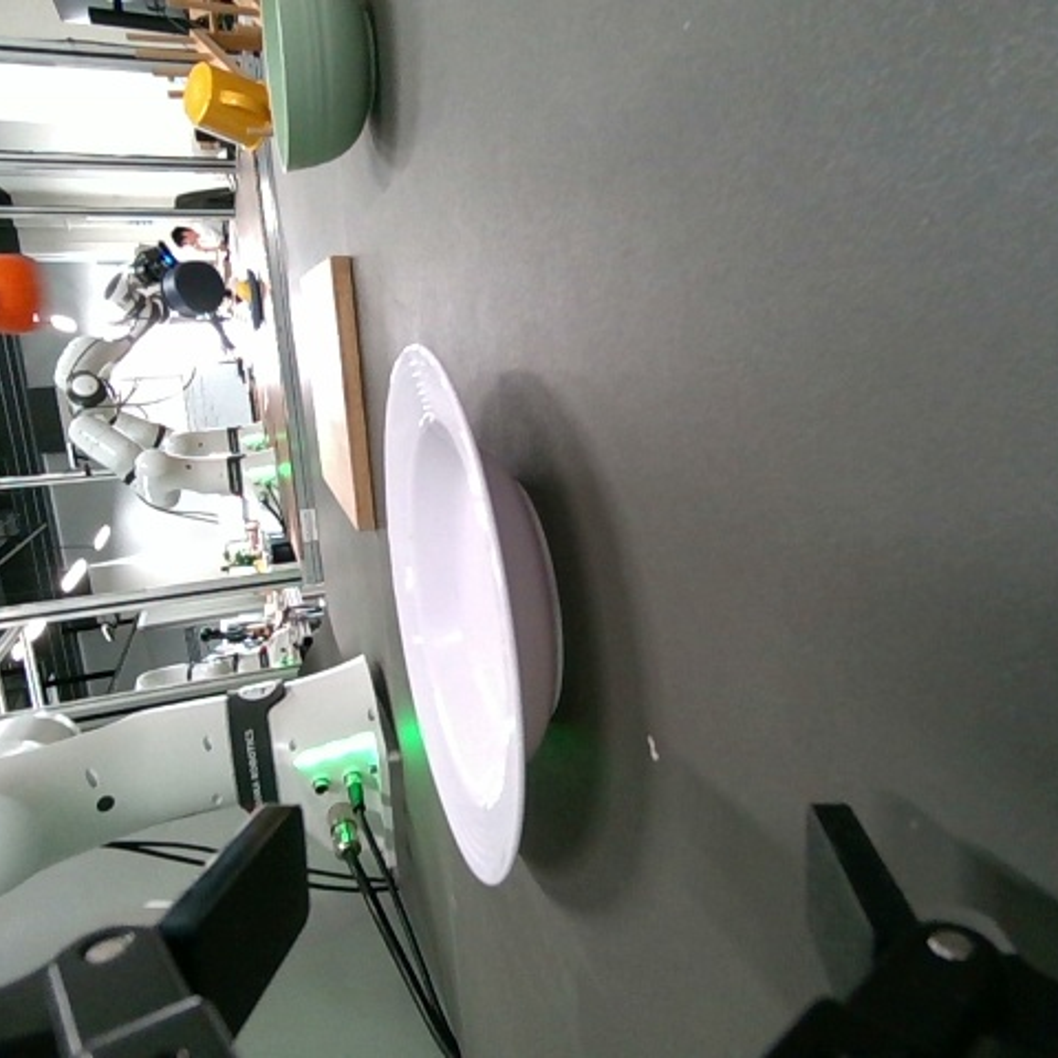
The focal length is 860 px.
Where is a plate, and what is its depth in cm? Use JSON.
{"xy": [472, 571], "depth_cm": 39.7}
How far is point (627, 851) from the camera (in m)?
0.287
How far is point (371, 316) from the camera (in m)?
0.635
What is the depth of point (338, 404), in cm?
78.5
